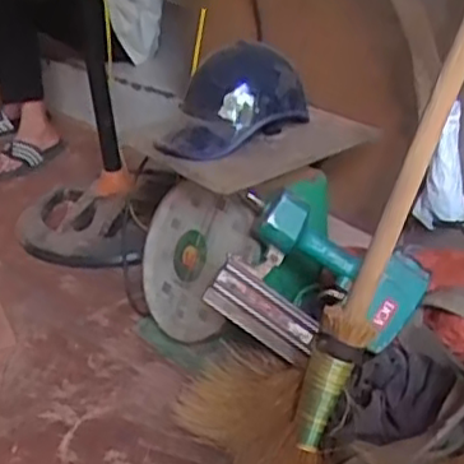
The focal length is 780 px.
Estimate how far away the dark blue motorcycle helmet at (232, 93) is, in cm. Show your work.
Edge pixels: (155, 148), (303, 85)
True size ≈ 26.1 cm
Size in the image = √((303 - 155)² + (148 - 85)²) = 161 px
Distance from the camera = focal length × true size / size in the image = 780 × 26.1 / 161 = 126.4 cm
